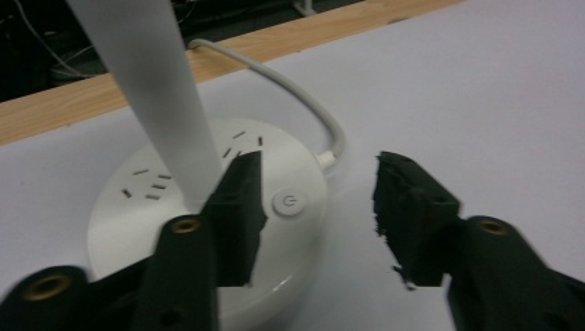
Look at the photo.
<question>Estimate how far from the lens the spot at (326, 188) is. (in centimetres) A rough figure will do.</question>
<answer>~15 centimetres</answer>
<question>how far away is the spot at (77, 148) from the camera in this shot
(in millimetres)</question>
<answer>~214 millimetres</answer>
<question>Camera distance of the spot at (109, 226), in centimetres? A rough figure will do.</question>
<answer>~14 centimetres</answer>
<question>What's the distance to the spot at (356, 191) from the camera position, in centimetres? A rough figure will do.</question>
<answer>~18 centimetres</answer>
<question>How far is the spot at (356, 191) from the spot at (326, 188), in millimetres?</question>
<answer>~40 millimetres</answer>
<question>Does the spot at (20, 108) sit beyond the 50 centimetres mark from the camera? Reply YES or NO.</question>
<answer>NO</answer>
